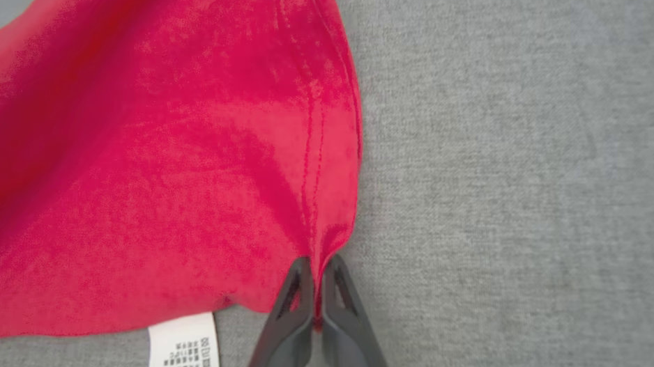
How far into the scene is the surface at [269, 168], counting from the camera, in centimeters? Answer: 11.1 cm
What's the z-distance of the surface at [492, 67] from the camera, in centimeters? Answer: 12.3 cm
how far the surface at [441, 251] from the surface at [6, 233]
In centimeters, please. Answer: 15.9 cm
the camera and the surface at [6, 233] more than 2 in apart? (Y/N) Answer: Y
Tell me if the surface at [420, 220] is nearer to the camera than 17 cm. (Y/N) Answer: Y
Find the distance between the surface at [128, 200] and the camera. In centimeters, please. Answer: 12.0 cm
